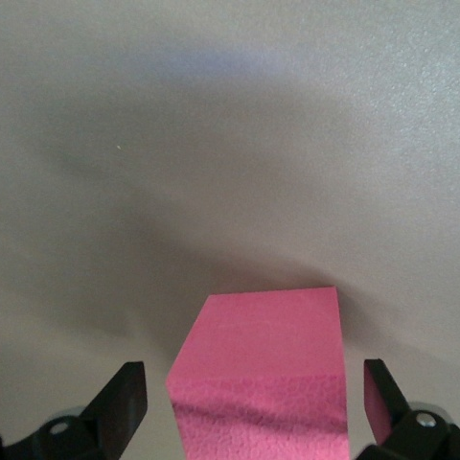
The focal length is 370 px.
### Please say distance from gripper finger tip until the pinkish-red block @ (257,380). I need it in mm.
48 mm.

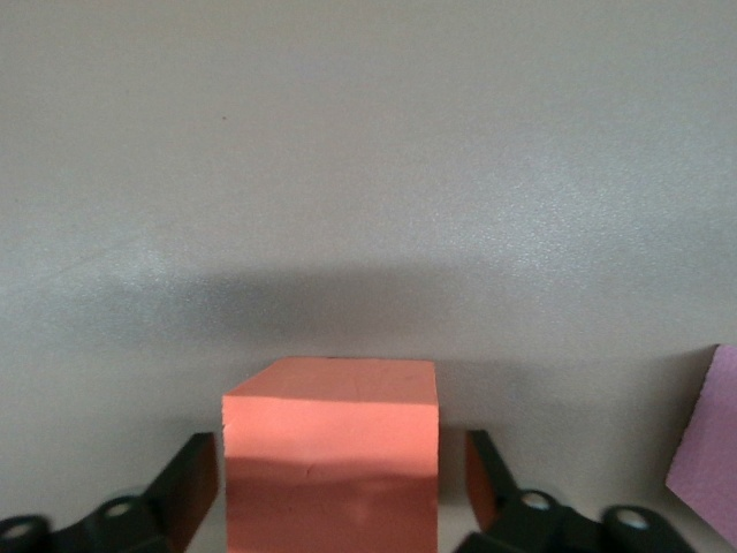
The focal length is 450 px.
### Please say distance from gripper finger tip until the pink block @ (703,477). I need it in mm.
127 mm.

